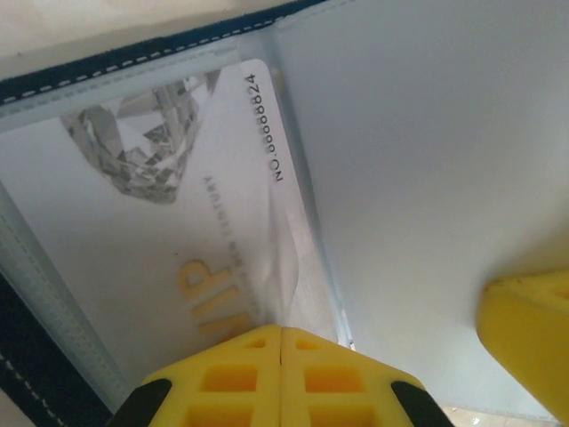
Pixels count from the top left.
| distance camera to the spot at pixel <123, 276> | 7.0 cm |
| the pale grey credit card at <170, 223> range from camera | 7.3 cm |
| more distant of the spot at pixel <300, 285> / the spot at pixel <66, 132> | the spot at pixel <300, 285> |
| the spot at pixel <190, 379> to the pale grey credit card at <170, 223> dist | 3.0 cm |
